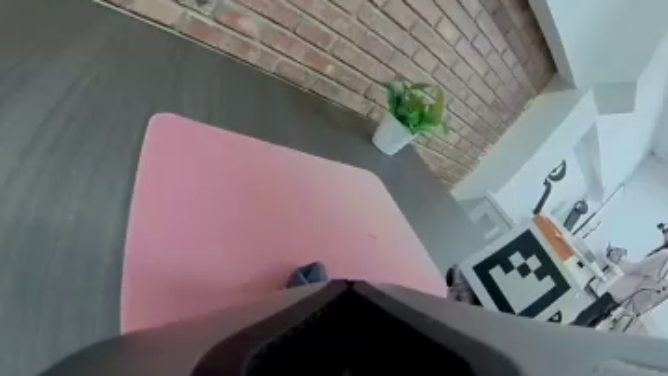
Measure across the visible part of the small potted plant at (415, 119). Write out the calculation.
Real span ≈ 16.2 cm
Opposite edges: (385, 114), (444, 125)
Apparent span = √((444 - 385)² + (125 - 114)²) = 60 px
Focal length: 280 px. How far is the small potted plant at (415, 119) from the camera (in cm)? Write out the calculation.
Distance = focal length · real span / apparent span = 280 · 16.2 / 60 = 75.6 cm
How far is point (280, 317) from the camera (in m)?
0.077
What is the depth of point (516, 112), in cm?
130.8
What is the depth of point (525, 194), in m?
1.511
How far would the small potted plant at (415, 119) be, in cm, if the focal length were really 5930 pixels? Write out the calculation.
Distance = focal length · real span / apparent span = 5930 · 16.2 / 60 = 1601.1 cm
